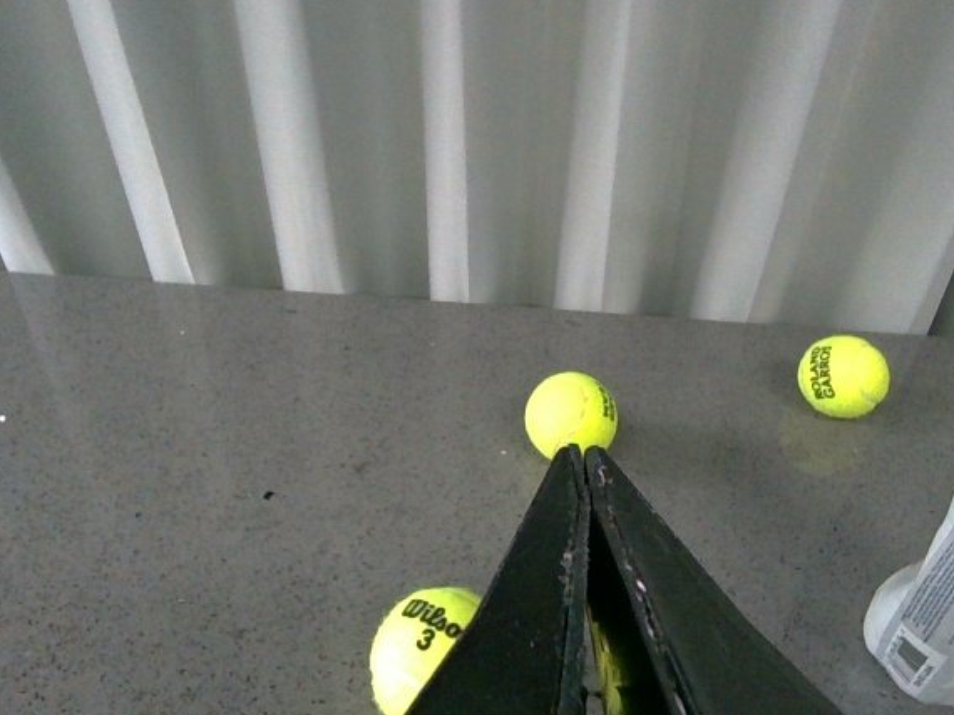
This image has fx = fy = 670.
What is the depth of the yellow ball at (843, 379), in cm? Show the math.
Real size: about 6.8 cm
Edges: (843, 335), (843, 417)
Apparent size = 417 - 335 = 82 px
Depth = focal length * real size / apparent size = 670 * 6.8 / 82 = 55.6 cm
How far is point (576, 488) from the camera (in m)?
0.09
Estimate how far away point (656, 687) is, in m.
0.06
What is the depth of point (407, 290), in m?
0.73
